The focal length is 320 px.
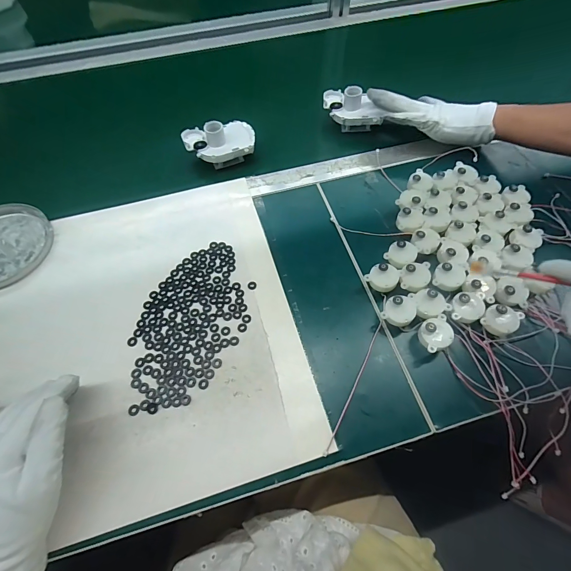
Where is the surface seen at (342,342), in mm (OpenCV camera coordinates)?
(63, 63, 353)

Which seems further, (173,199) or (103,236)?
(173,199)

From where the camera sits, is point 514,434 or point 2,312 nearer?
point 514,434

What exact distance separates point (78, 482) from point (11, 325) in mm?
198

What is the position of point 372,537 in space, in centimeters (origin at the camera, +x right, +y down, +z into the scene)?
(9.3, 27.0, 34.3)

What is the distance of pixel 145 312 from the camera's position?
1.227 ft

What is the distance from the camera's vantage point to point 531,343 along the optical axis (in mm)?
354

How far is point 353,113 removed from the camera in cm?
50.1

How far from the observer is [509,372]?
323 millimetres

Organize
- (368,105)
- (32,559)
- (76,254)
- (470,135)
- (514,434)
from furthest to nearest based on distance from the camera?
(368,105) → (470,135) → (76,254) → (514,434) → (32,559)

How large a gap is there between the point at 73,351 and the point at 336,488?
361 millimetres

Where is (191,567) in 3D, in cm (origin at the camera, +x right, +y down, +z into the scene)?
(-10.9, 32.6, 37.1)

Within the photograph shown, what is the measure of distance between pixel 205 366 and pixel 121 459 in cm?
11.2

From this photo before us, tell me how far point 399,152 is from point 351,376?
36.3cm

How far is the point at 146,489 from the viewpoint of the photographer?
0.941ft

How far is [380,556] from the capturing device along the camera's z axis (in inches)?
12.81

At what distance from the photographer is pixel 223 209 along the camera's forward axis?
0.45m

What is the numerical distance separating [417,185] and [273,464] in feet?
1.24

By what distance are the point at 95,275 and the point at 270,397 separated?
259mm

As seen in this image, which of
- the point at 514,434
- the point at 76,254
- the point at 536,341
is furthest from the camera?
the point at 76,254

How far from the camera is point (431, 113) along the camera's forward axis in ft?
1.49

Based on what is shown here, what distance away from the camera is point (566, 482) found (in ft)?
2.62

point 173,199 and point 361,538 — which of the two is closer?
point 361,538
